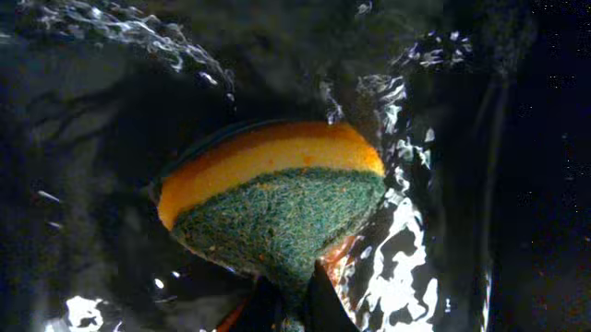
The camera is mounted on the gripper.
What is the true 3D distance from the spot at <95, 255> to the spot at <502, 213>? 13 centimeters.
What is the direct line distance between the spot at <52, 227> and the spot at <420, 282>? 12 centimeters.
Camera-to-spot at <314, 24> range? 8 centimeters.
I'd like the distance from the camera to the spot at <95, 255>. 8 centimeters.
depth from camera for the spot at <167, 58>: 8 centimeters.
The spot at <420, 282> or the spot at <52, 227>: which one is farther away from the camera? The spot at <420, 282>.
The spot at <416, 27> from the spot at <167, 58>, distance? 7 centimeters.
